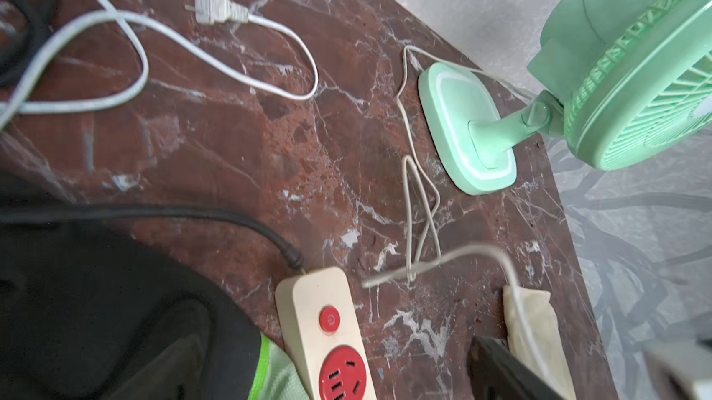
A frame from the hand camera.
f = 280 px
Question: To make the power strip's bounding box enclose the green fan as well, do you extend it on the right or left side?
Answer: right

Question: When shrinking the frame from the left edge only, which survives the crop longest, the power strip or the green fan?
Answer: the green fan

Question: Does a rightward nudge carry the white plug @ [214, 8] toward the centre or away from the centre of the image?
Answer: toward the centre

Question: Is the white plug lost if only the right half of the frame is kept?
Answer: yes

